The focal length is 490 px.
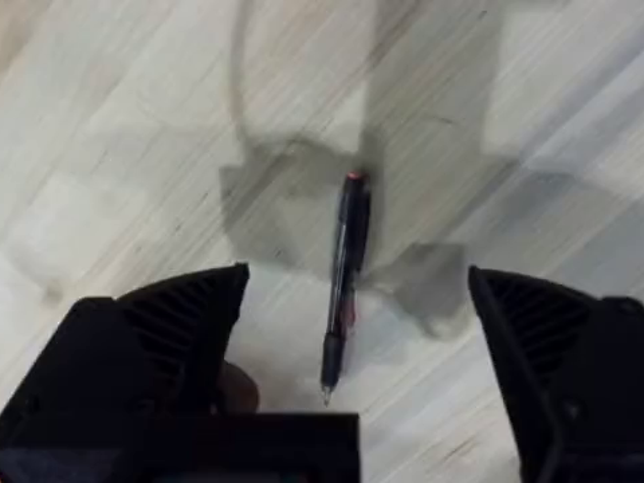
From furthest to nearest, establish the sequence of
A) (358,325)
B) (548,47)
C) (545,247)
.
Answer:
(358,325) → (545,247) → (548,47)

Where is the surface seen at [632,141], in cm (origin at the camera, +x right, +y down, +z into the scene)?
(15.6, -5.0, 23.6)

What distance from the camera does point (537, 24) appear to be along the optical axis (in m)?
0.224

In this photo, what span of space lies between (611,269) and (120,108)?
27.7 cm

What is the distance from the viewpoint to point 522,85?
0.766 feet

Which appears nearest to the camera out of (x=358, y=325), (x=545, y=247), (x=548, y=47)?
(x=548, y=47)

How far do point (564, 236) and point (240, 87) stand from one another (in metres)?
0.187

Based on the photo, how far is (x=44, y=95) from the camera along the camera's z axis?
265 millimetres

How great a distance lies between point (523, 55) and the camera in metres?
0.229

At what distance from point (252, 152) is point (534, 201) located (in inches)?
5.95

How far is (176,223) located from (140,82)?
7.6 cm

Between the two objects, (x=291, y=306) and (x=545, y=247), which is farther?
(x=291, y=306)

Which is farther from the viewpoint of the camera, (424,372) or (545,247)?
(424,372)

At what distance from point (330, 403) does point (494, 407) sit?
3.99 inches

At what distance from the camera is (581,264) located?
26.1cm

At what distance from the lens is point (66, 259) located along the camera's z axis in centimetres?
29.6

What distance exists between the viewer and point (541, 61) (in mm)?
229

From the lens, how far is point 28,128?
27.2 centimetres

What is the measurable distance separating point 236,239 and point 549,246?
17.2 cm

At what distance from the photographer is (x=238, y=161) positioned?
10.39 inches

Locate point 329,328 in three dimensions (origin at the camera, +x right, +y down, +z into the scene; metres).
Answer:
(0.005, 0.050, 0.285)

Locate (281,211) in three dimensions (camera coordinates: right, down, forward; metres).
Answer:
(-0.022, -0.017, 0.270)

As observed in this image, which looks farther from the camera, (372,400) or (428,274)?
(372,400)
